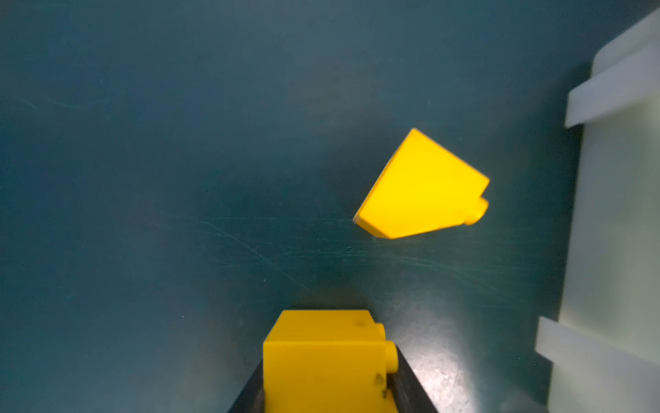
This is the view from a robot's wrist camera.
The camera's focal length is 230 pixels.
What's the distance to the yellow sloped brick at [421, 186] from the camera position in centimetres? No need to be exact. Return JSON. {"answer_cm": 8}
Planning a pinch grasp on the yellow sloped brick at [421, 186]: how wide is it in centimetres? No need to be exact. Return JSON. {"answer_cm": 3}
